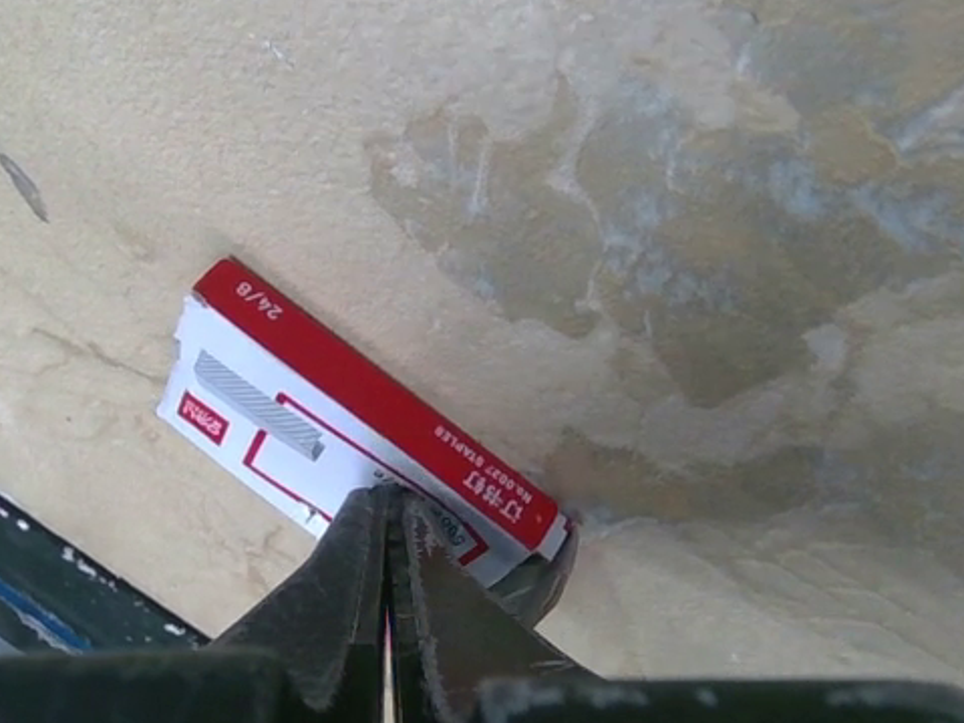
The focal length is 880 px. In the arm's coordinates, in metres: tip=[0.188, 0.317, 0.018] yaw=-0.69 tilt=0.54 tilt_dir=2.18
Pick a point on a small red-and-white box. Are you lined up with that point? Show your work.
Small red-and-white box: pixel (353, 427)
Spot straight below the gripper: (430, 498)
Error right in the picture ≈ -0.009 m
Error up in the picture ≈ 0.021 m
Picture right, in the arm's axes = (cos(yaw), sin(yaw)) = (cos(-0.69), sin(-0.69)) = (0.771, -0.637)
Picture up, in the arm's axes = (-sin(yaw), cos(yaw)) = (0.637, 0.771)
Move = error right · picture right + error up · picture up = -0.009 · (0.771, -0.637) + 0.021 · (0.637, 0.771) = (0.006, 0.022) m
Target = tip + move = (0.188, 0.317) + (0.006, 0.022) = (0.194, 0.339) m
Distance to move = √(0.006² + 0.022²) = 0.023 m
Lined up (within 0.02 m)? 0.023 ≥ 0.02, so no
